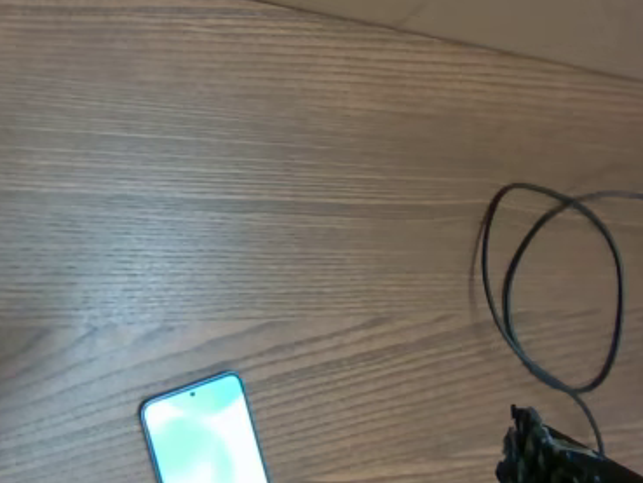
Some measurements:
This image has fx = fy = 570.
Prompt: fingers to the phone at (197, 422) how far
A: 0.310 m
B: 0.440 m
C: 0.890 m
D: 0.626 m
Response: A

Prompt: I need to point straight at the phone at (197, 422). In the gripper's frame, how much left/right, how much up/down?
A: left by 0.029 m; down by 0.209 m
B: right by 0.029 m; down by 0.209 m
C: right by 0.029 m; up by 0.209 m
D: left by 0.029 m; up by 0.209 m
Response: A

